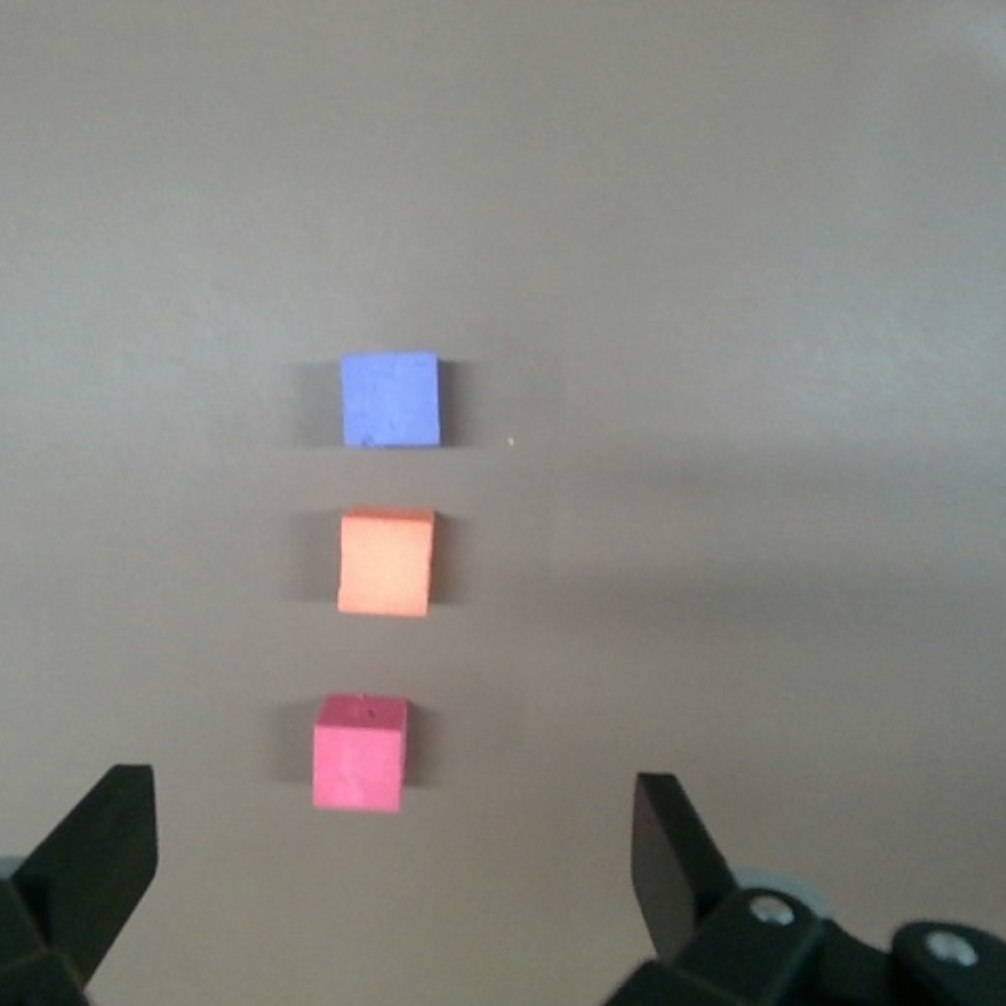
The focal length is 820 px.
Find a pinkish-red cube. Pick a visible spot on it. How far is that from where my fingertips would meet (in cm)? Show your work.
Where the fingertips would meet: at (395, 819), depth ≈ 16.4 cm
Pinkish-red cube: at (359, 757), depth ≈ 55.2 cm
Forward = object depth − fingertip depth = 55.2 − 16.4 = 38.8 cm
Right of the fingertips ≈ -4.9 cm
Down from the fingertips ≈ 10.5 cm
Straight-line distance = √(forward² + right² + down²) = √(38.8² + (-4.9)² + 10.5²) = 40.5 cm
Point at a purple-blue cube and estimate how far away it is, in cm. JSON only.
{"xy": [392, 401], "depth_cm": 52.1}
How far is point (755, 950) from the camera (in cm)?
9.7
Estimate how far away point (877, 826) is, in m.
0.616
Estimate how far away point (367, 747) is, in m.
0.551
